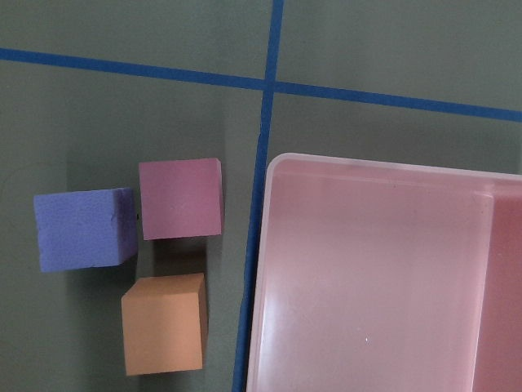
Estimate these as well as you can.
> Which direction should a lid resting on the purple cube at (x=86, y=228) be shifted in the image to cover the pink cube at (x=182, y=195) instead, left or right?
right
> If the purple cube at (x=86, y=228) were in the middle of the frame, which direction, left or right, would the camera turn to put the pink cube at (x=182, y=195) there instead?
right
